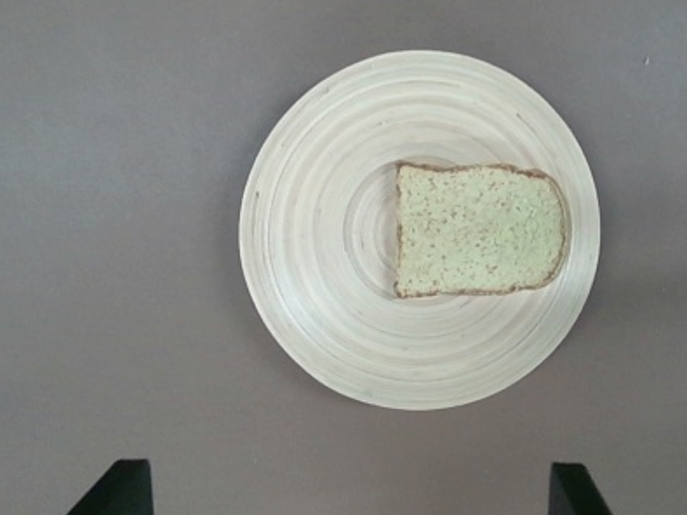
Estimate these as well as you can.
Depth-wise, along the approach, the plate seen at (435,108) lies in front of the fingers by 42.2cm.
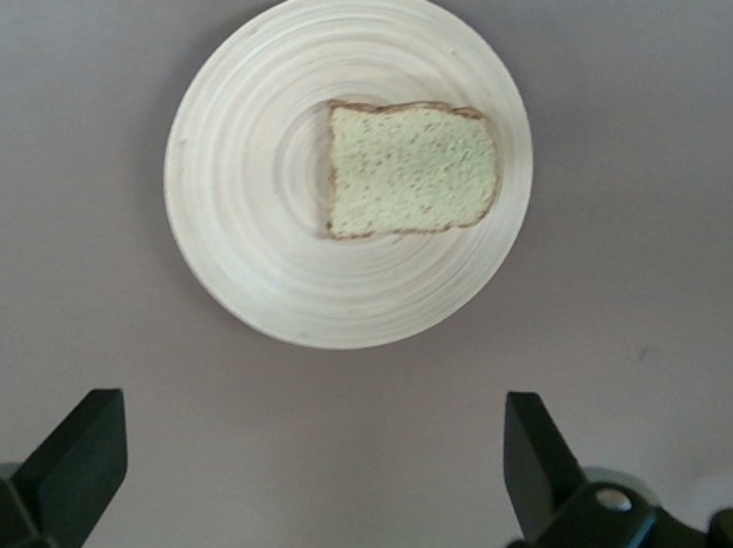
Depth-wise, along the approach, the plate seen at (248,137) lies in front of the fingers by 37.1cm.
